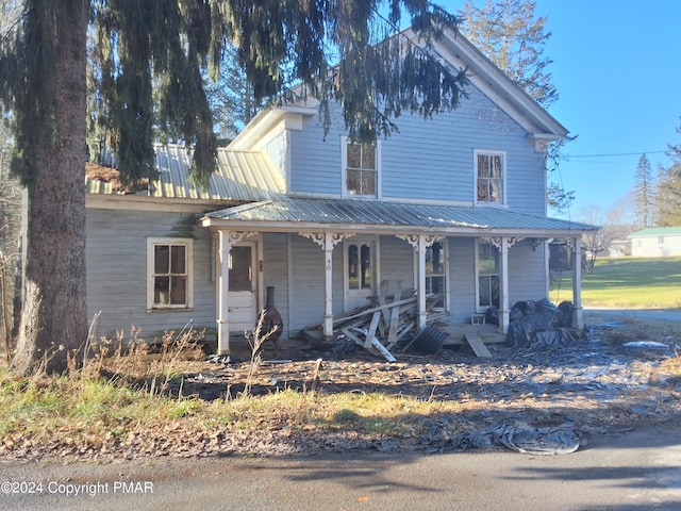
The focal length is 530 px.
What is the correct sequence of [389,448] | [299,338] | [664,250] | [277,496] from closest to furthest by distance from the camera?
[277,496], [389,448], [299,338], [664,250]

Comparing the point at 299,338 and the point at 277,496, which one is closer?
the point at 277,496

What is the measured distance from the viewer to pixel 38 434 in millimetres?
5039

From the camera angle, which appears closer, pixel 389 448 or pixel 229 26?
pixel 389 448

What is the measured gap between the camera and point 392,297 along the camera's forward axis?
1359cm

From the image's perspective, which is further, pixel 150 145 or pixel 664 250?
pixel 664 250

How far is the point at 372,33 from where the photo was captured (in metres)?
7.99

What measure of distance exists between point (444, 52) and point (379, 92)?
23.5 feet

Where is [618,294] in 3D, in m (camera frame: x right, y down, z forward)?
(16.27, 2.27, 30.70)

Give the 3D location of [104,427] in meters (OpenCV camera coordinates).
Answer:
(-2.35, 1.72, 5.25)

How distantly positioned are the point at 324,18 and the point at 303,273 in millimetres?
6338

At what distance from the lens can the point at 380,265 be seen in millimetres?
13758

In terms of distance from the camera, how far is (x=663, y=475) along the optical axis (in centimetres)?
456

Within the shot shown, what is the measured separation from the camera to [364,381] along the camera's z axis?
854 cm

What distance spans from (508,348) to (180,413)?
9080 millimetres

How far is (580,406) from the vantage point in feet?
22.4

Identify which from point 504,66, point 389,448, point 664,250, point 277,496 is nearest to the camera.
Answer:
point 277,496

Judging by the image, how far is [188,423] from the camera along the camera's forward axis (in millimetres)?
5500

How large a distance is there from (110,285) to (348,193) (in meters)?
6.01

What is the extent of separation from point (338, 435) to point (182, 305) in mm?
7376

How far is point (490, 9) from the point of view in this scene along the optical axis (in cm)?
3228

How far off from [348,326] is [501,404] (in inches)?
229

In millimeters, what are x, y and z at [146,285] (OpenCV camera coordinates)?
(-4221, 659, 11414)
